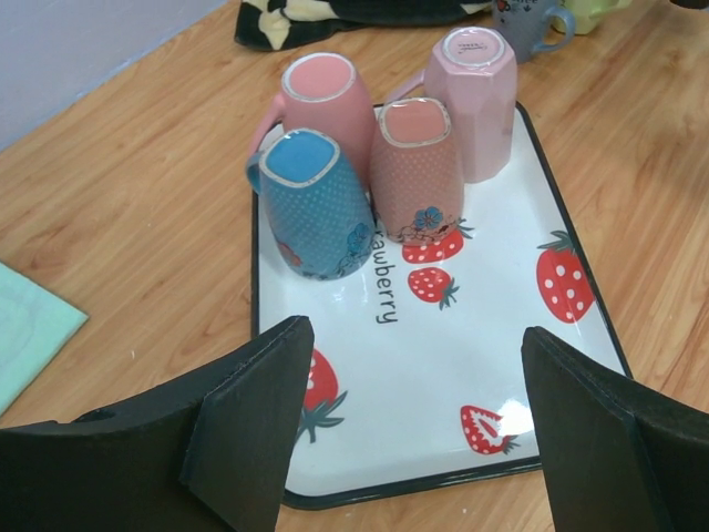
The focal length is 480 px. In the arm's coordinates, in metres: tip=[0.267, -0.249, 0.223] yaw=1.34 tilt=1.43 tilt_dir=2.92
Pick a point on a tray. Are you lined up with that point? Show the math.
Tray: at (418, 423)
Going straight down, the gripper lands at: (434, 458)
Gap right in the image ≈ -0.012 m
Gap up in the image ≈ 0.023 m
Image right, in the arm's axes = (cos(yaw), sin(yaw)) = (cos(1.34), sin(1.34)) = (0.229, 0.973)
Image up, in the arm's axes = (-sin(yaw), cos(yaw)) = (-0.973, 0.229)
Move = gap right × image right + gap up × image up = -0.012 × (0.229, 0.973) + 0.023 × (-0.973, 0.229) = (-0.025, -0.006) m
Goal = tip + move = (0.267, -0.249) + (-0.025, -0.006) = (0.242, -0.255) m
Distance to move = √((-0.025)² + (-0.006)²) = 0.026 m
Lined up (within 0.02 m)? 0.026 ≥ 0.02, so no
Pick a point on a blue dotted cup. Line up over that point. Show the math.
Blue dotted cup: at (300, 172)
Going straight down, the gripper lands at: (434, 458)
Gap right in the image ≈ -0.085 m
Gap up in the image ≈ 0.160 m
Image right, in the arm's axes = (cos(yaw), sin(yaw)) = (cos(1.34), sin(1.34)) = (0.229, 0.973)
Image up, in the arm's axes = (-sin(yaw), cos(yaw)) = (-0.973, 0.229)
Move = gap right × image right + gap up × image up = -0.085 × (0.229, 0.973) + 0.160 × (-0.973, 0.229) = (-0.175, -0.046) m
Goal = tip + move = (0.267, -0.249) + (-0.175, -0.046) = (0.092, -0.295) m
Distance to move = √((-0.175)² + (-0.046)²) = 0.181 m
Lined up to begin with (within 0.02 m)? 0.181 ≥ 0.02, so no
